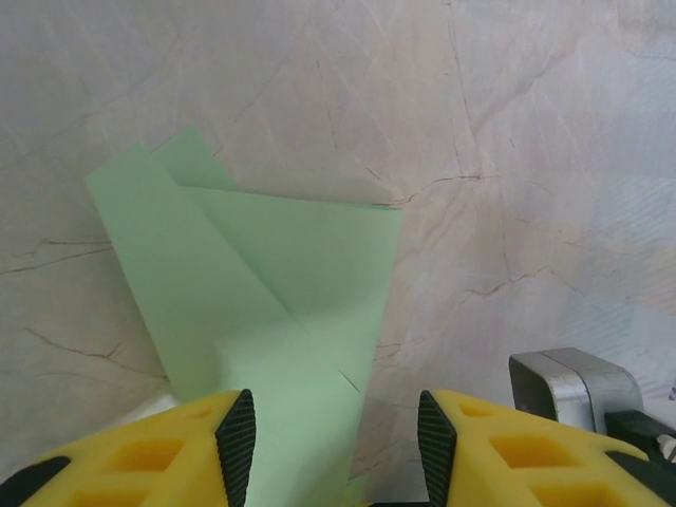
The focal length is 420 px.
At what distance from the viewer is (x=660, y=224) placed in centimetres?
30.2

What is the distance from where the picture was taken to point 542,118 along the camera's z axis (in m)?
0.169

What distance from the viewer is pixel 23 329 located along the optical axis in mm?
77

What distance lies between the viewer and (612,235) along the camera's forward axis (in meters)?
0.248

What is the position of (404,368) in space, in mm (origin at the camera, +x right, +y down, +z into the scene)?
(27, 42, 153)

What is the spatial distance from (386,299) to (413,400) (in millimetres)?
51

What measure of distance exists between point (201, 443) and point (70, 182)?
53 millimetres

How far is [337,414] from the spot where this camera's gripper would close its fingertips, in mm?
45

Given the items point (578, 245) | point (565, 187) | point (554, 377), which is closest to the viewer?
point (554, 377)

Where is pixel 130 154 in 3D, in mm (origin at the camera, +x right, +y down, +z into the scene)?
(-40, -20, 81)

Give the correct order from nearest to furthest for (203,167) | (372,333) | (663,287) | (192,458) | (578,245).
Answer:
(192,458)
(203,167)
(372,333)
(578,245)
(663,287)

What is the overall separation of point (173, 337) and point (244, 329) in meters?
0.017

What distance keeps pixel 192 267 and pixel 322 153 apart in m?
0.044

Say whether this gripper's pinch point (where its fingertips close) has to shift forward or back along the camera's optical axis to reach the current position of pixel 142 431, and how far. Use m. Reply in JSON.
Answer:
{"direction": "back", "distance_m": 0.022}

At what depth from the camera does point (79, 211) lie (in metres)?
0.078

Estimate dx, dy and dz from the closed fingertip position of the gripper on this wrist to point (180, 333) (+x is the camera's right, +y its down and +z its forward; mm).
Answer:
(-36, -17, 3)

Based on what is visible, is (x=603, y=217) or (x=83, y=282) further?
(x=603, y=217)

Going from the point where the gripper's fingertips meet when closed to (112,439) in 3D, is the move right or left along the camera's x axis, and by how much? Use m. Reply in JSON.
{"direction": "left", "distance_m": 0.037}

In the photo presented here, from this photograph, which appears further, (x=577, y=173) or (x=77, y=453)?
(x=577, y=173)

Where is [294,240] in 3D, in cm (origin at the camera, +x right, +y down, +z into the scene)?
(-1.0, -0.4, 10.8)

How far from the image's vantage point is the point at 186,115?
86mm

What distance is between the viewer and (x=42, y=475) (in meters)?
0.059

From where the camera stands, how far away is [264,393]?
0.114 meters

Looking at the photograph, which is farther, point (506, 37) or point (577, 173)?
point (577, 173)

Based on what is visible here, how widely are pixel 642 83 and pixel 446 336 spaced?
185mm

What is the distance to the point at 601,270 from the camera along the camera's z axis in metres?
0.253

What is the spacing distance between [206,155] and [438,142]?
78 millimetres
